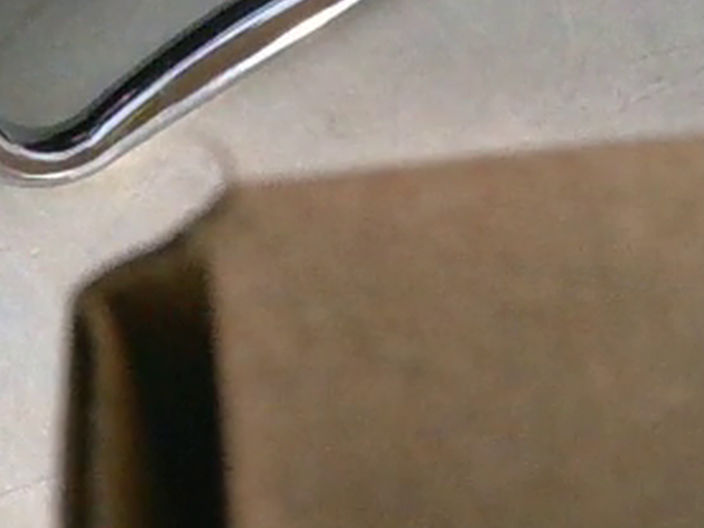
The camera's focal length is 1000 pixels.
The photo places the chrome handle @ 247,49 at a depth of 164 mm.
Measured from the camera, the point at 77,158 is 162 mm away.
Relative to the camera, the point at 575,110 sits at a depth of 176 mm.
